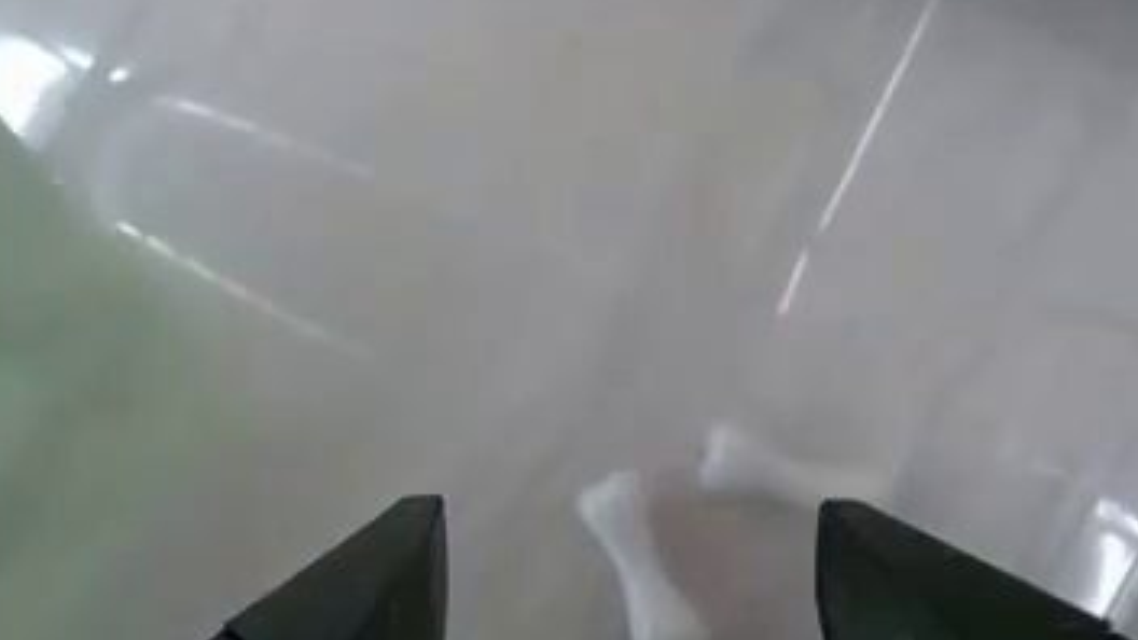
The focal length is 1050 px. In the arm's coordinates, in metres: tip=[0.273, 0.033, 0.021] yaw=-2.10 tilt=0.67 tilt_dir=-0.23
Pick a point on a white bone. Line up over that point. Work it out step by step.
White bone: pixel (670, 631)
Spot straight below the gripper: (669, 568)
Offset right in the picture: about 0.000 m
Offset up in the picture: about -0.007 m
Picture right, in the arm's axes = (cos(yaw), sin(yaw)) = (cos(-2.10), sin(-2.10)) = (-0.505, -0.863)
Picture up, in the arm's axes = (-sin(yaw), cos(yaw)) = (0.863, -0.505)
Move = offset right * picture right + offset up * picture up = 0.000 * (-0.505, -0.863) + (-0.007) * (0.863, -0.505) = (-0.006, 0.004) m
Target = tip + move = (0.273, 0.033) + (-0.006, 0.004) = (0.267, 0.037) m
Length of the move = sqrt((-0.006)^2 + 0.004^2) = 0.007 m
Lined up before moving (within 0.02 m)? 0.007 < 0.02, so yes
